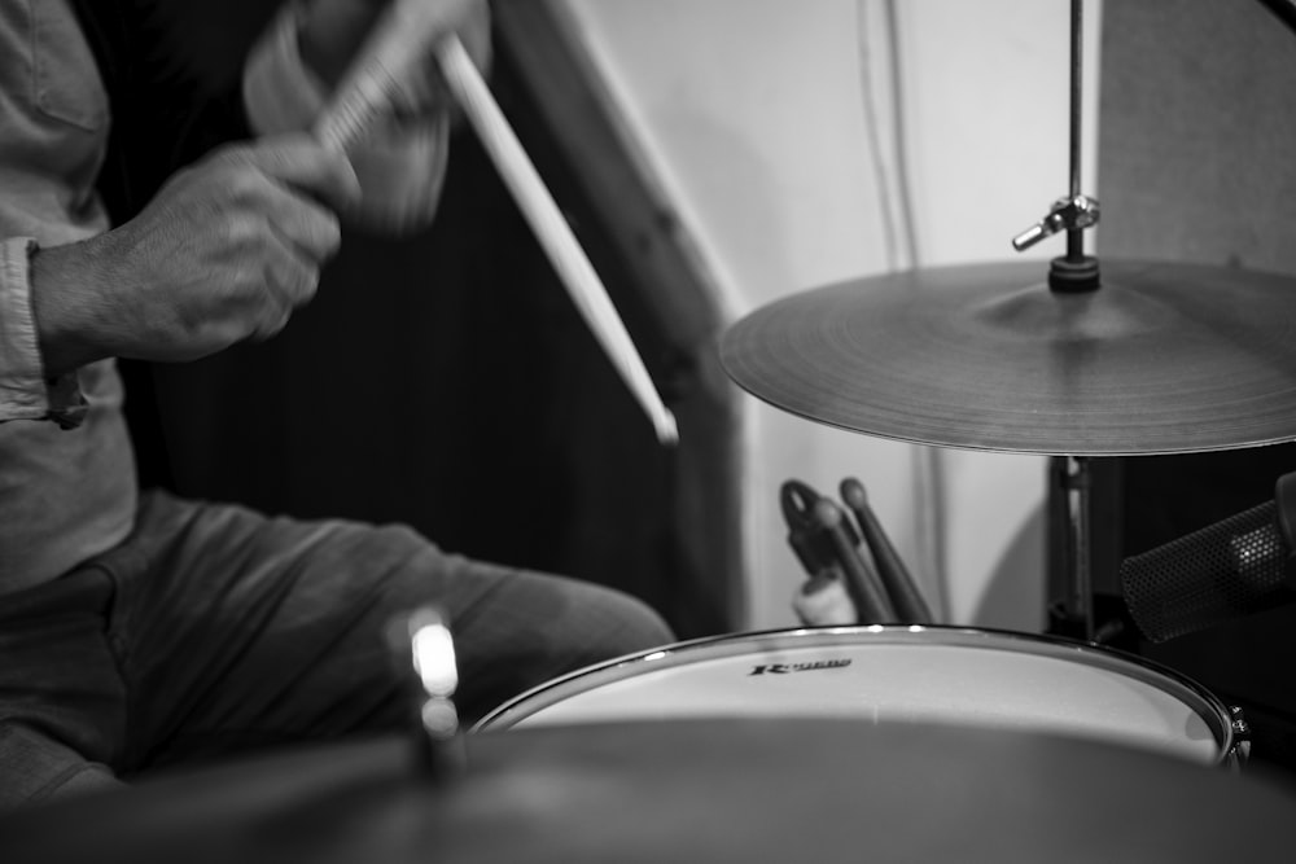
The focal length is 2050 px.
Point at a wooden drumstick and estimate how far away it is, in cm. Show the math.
Position in the image: (885, 557)
Edge pixels: (845, 479), (920, 623)
Size in the image = sqrt((920 - 845)**2 + (623 - 479)**2) = 162 px
Actual size ~ 9.9 cm
Distance from the camera = focal length * actual size / size in the image = 2050 * 9.9 / 162 = 125.3 cm
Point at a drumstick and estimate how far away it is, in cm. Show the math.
Position in the image: (511, 167)
Edge pixels: (375, 31), (678, 439)
Size in the image = sqrt((678 - 375)**2 + (439 - 31)**2) = 508 px
Actual size ~ 24.3 cm
Distance from the camera = focal length * actual size / size in the image = 2050 * 24.3 / 508 = 98.1 cm
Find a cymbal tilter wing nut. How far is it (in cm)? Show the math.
Position in the image: (1060, 220)
Edge pixels: (1012, 244), (1097, 202)
Size in the image = sqrt((1097 - 1012)**2 + (244 - 202)**2) = 95 px
Actual size ~ 4.7 cm
Distance from the camera = focal length * actual size / size in the image = 2050 * 4.7 / 95 = 101.4 cm
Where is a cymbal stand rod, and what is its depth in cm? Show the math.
Position in the image: (1078, 545)
Edge pixels: (1076, 456), (1085, 639)
Size in the image = sqrt((1085 - 1076)**2 + (639 - 456)**2) = 183 px
Actual size ~ 10.1 cm
Distance from the camera = focal length * actual size / size in the image = 2050 * 10.1 / 183 = 113.1 cm
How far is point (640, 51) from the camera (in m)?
1.449
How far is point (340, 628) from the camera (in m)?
1.160
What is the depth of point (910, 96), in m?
1.380
